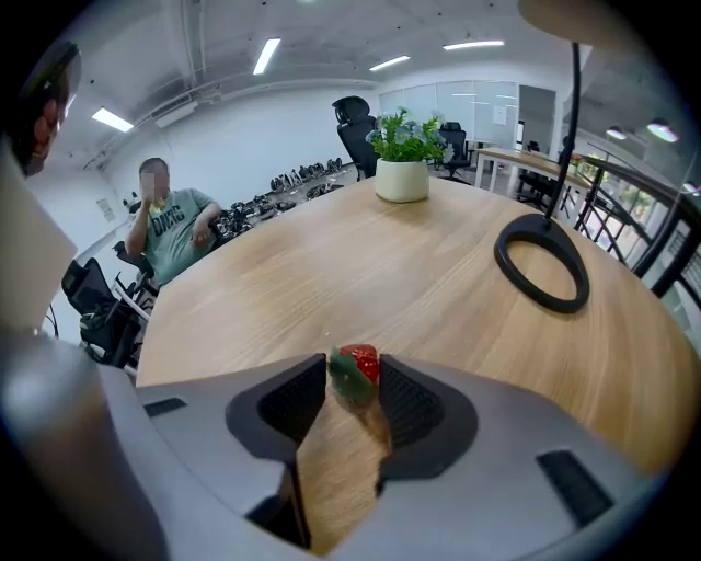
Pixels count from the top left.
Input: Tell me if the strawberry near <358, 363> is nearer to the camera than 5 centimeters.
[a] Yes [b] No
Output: [b]
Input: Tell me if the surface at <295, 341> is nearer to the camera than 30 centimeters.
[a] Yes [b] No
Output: [a]
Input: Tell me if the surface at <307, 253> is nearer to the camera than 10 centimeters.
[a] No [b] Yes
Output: [a]
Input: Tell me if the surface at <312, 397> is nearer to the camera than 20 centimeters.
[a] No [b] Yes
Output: [b]
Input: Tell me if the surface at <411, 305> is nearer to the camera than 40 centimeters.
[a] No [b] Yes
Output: [b]
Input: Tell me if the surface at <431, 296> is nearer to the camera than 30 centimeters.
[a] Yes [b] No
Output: [a]
